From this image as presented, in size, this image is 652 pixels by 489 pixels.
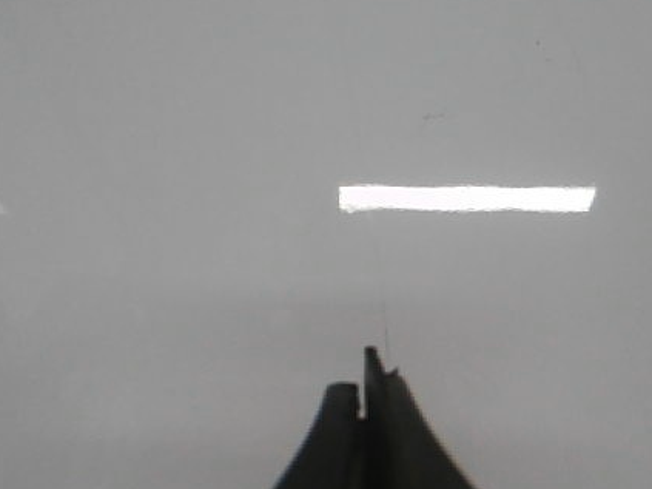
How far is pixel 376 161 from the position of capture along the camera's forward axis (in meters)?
0.309

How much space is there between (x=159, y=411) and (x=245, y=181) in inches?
3.94

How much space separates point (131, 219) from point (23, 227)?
46 millimetres

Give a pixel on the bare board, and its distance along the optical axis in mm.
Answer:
(100, 65), 329 mm

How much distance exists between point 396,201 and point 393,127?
3.1 cm

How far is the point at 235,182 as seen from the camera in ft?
1.045

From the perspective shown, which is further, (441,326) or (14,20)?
(14,20)

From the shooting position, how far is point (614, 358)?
28.9 centimetres

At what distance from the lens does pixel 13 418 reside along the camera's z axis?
319mm

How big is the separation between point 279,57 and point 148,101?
0.193 ft

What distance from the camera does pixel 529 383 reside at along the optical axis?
29.1cm

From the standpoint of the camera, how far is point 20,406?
0.319 m

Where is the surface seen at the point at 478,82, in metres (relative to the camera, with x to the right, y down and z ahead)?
(0.063, -0.066, 0.308)

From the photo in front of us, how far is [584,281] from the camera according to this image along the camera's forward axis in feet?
0.963

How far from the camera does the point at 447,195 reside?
0.304 meters

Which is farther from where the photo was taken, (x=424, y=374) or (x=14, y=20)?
(x=14, y=20)

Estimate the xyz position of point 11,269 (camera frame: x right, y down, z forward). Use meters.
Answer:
(-0.132, 0.010, 0.326)
